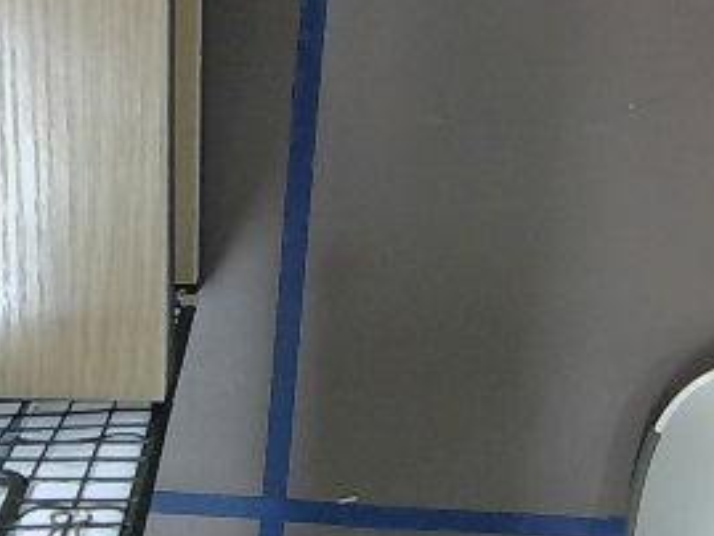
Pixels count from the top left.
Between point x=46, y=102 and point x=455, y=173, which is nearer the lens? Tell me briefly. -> Looks like point x=46, y=102.
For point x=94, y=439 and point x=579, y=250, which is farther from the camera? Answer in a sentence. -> That would be point x=579, y=250.
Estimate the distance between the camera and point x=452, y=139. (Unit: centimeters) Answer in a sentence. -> The depth is 48.1 centimetres.
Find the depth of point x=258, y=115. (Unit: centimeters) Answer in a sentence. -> Its depth is about 47.0 centimetres.
